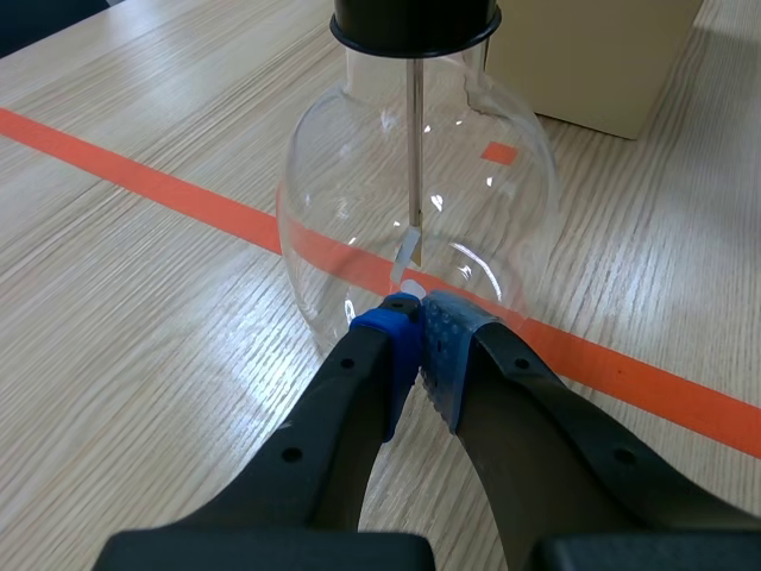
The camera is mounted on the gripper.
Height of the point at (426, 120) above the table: 9.7 cm
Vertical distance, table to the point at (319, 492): 9.8 cm
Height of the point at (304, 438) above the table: 9.3 cm
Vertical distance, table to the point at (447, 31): 11.8 cm
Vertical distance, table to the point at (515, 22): 5.0 cm
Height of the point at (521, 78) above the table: 2.1 cm
